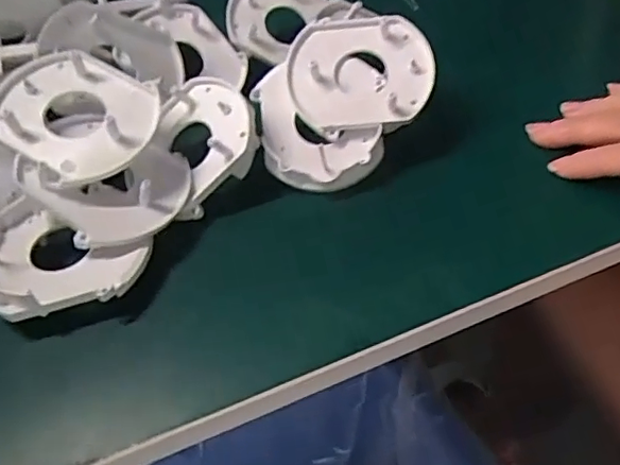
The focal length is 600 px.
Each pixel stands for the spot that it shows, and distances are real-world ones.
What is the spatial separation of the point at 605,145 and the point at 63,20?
26.4 centimetres

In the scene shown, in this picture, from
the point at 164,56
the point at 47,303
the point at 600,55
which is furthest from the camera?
the point at 600,55

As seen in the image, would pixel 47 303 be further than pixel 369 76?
No

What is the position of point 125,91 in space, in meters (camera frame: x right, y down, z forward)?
(-0.083, -0.064, 0.274)

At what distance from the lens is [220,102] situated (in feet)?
0.930

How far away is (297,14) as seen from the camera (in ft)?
1.174

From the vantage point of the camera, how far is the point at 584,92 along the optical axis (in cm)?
47.6

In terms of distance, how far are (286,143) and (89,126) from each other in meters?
0.091

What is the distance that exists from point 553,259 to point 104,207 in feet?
0.714

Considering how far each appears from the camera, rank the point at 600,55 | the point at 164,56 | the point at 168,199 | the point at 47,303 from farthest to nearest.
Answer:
the point at 600,55 > the point at 164,56 > the point at 168,199 > the point at 47,303

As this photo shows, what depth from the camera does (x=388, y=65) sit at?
288 mm

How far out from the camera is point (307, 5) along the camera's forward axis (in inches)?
13.97

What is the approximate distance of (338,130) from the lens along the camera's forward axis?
280 mm

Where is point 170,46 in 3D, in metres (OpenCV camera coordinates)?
(-0.073, -0.098, 0.316)

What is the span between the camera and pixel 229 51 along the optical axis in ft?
1.116

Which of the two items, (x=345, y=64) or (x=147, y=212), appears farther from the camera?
(x=345, y=64)

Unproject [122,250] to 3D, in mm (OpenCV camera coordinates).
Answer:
(-77, 7, 251)

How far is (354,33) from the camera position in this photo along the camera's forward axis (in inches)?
11.50

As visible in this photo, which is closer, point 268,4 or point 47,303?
point 47,303

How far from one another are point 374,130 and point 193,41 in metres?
0.126

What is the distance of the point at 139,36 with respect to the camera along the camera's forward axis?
1.023ft

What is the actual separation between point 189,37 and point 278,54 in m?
0.051
